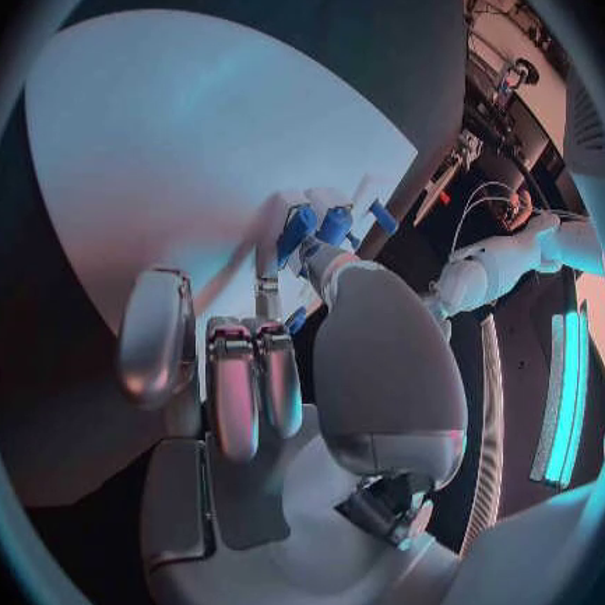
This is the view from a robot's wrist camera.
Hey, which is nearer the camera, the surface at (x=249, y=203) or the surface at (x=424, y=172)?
The surface at (x=249, y=203)
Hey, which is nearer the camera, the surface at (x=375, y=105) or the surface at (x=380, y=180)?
The surface at (x=375, y=105)
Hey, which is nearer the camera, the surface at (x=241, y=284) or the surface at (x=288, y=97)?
The surface at (x=288, y=97)
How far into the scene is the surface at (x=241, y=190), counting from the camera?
9.0 cm
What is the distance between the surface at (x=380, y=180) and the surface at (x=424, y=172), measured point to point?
30.2 cm
